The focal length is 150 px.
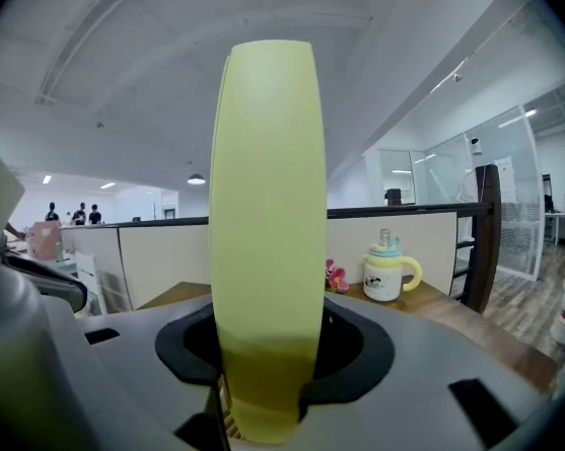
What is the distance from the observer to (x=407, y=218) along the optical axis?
0.51 m

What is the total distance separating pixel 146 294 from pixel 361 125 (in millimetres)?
3372

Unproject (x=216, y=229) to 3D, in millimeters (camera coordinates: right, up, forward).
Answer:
(-25, -2, 56)

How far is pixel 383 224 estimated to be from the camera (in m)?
0.52

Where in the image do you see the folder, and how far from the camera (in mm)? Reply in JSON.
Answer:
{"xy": [267, 232], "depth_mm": 58}

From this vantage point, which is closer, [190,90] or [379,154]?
[190,90]

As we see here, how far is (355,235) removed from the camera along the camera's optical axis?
0.53m

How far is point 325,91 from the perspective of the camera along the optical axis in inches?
93.84

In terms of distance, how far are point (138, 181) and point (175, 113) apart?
7.238 feet

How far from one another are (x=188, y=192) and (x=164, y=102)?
11.204 feet

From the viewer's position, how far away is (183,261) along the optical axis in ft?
1.94

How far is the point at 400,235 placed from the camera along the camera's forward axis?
0.52 metres

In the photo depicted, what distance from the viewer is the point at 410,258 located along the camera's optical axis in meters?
0.37

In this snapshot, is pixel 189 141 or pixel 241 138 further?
pixel 189 141

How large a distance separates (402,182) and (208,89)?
436.2cm

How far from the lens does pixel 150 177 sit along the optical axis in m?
3.37

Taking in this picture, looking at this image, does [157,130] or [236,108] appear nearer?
[236,108]

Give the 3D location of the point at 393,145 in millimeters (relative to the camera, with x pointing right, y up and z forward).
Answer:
(2395, 1678, 2644)
